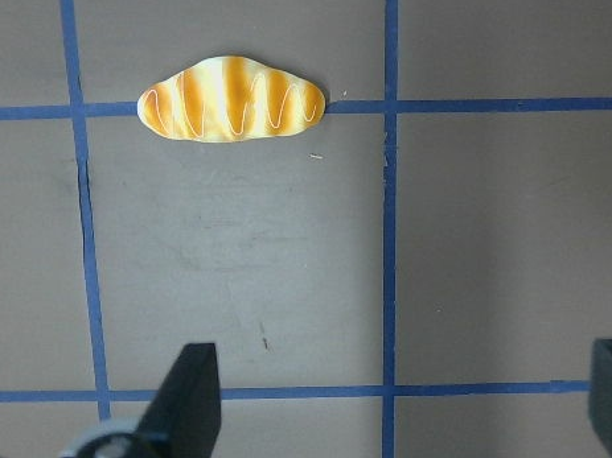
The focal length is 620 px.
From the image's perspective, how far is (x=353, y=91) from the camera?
0.47 metres

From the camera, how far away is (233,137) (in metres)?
0.46

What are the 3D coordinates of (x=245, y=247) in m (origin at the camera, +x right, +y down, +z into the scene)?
(-0.048, 0.015, 0.503)

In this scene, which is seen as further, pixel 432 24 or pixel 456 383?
pixel 456 383

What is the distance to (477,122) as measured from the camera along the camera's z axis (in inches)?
18.36

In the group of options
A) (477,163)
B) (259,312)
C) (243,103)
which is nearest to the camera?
(243,103)

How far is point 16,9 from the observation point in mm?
470

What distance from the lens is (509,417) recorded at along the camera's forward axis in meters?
0.52

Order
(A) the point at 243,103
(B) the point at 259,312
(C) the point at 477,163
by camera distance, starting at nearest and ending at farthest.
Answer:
1. (A) the point at 243,103
2. (C) the point at 477,163
3. (B) the point at 259,312

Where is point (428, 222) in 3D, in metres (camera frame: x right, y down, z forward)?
(0.098, -0.005, 0.488)

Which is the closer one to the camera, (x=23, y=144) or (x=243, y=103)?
(x=243, y=103)

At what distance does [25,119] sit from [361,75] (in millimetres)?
259

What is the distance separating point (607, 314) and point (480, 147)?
0.584ft

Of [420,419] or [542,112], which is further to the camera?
[420,419]

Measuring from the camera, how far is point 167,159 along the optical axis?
489 mm

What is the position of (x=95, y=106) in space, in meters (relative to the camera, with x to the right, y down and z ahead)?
(-0.159, -0.094, 0.483)

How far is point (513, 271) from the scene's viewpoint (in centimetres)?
49.2

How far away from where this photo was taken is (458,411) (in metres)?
0.52

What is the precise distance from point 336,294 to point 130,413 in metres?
0.20

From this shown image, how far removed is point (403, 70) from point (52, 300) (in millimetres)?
337

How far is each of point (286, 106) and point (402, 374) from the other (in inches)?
9.56

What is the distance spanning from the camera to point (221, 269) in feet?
1.67

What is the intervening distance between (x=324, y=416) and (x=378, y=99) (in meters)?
0.27
